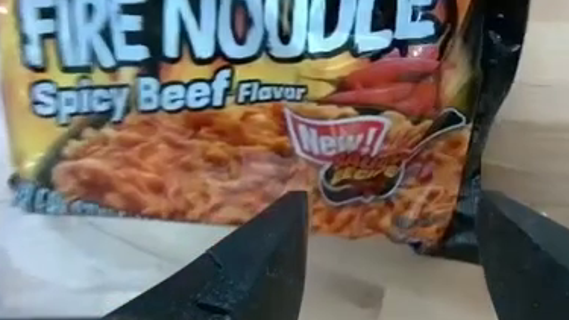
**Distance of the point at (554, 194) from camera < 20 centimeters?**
yes

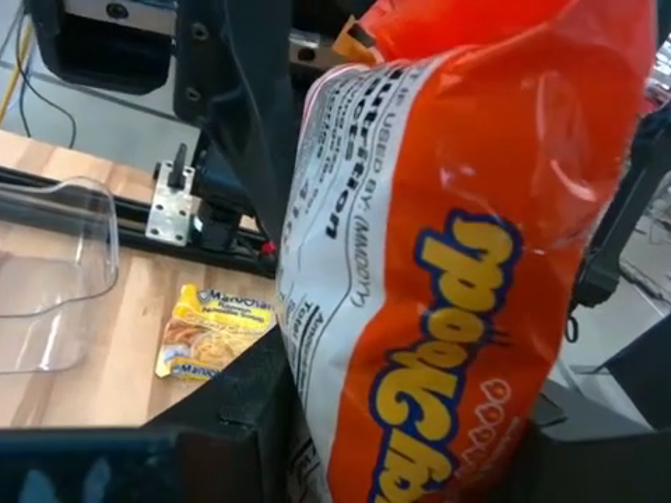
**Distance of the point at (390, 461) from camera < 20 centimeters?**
yes

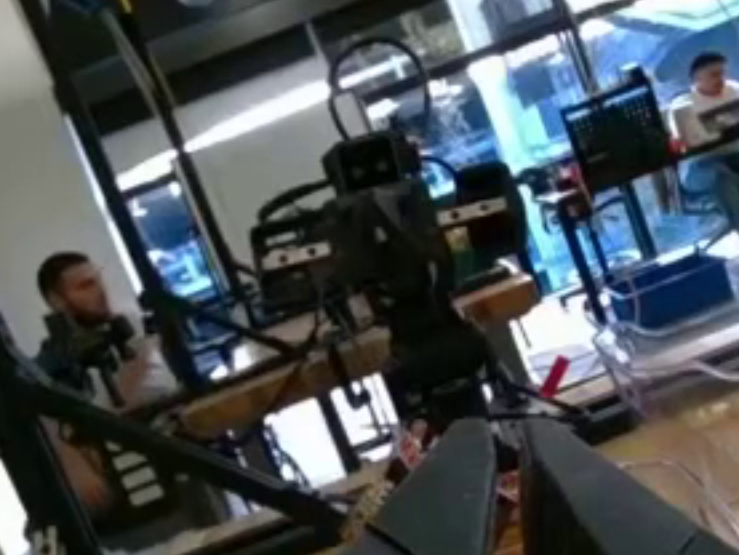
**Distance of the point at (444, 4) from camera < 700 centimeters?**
yes

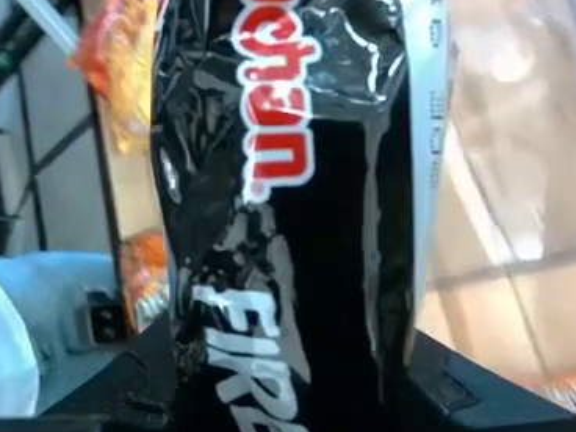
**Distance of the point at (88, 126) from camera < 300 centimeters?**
yes

